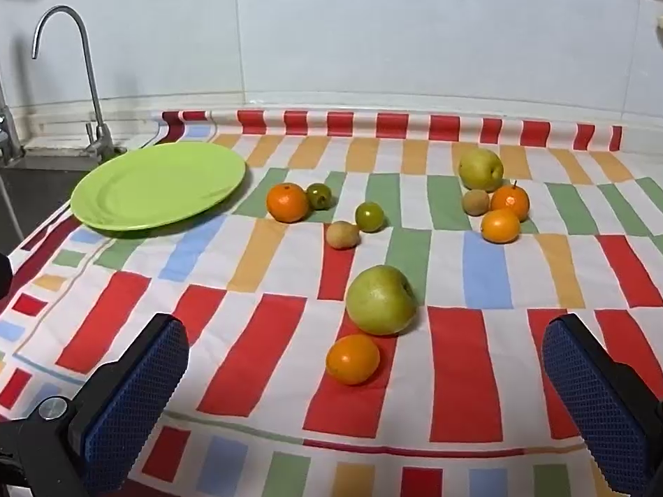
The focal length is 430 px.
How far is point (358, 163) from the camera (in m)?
0.55
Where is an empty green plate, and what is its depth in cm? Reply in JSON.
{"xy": [157, 193], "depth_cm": 46.9}
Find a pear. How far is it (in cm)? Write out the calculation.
Position in the image: (480, 168)
Edge pixels: (457, 166), (504, 172)
Size in the image = sqrt((504 - 457)**2 + (172 - 166)**2) = 47 px
Real size ~ 5.4 cm
Depth = focal length * real size / size in the image = 430 * 5.4 / 47 = 49.4 cm
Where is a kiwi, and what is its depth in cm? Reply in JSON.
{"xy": [343, 234], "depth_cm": 38.3}
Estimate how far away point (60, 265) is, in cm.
34.9
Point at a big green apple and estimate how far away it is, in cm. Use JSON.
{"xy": [382, 300], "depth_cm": 28.0}
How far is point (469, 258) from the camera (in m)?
0.38
